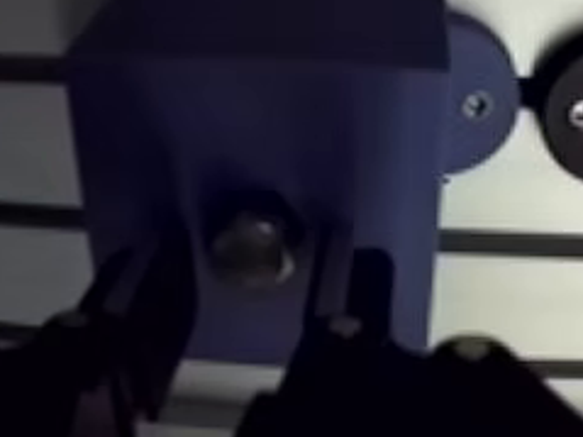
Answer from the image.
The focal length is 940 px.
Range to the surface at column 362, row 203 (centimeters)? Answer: 18.6 cm
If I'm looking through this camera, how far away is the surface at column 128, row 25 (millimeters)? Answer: 188 mm
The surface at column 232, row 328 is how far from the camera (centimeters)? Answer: 20.5 cm
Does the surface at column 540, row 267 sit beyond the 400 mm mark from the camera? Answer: no
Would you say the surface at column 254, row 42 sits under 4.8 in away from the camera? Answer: no
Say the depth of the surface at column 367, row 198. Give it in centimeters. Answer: 18.5 cm
